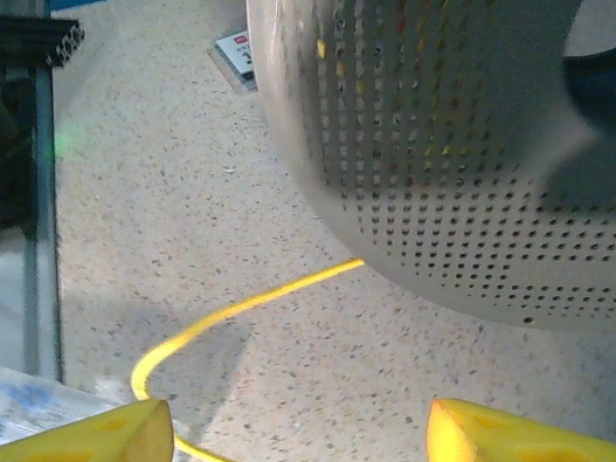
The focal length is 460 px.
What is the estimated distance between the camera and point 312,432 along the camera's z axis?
25.0cm

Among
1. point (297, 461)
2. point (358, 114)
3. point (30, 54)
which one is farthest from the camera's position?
point (30, 54)

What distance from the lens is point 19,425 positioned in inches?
9.57

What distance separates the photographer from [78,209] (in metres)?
0.35

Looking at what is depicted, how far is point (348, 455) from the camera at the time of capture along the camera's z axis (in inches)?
9.54

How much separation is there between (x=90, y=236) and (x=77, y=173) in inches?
2.85

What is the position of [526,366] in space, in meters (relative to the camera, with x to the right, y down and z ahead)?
(0.129, 0.080, 0.269)

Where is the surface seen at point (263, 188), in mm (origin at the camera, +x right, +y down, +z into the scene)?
(-35, -33, 360)

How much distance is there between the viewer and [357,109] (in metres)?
0.12

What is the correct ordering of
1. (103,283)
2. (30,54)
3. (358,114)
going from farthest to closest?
(30,54)
(103,283)
(358,114)

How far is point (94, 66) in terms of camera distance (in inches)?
18.52

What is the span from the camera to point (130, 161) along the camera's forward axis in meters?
0.38

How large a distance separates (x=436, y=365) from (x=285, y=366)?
90 millimetres

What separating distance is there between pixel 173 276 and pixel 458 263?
220 mm

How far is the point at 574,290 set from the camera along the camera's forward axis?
14.8 centimetres

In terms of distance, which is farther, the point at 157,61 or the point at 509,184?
the point at 157,61

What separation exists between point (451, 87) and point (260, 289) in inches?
8.61

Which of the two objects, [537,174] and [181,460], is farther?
[181,460]

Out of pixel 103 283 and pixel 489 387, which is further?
pixel 103 283

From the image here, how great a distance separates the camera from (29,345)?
11.24 inches

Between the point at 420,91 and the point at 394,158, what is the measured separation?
2.0 cm

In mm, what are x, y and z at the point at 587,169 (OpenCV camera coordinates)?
(72, -16, 120)

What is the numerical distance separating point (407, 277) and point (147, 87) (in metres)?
0.38
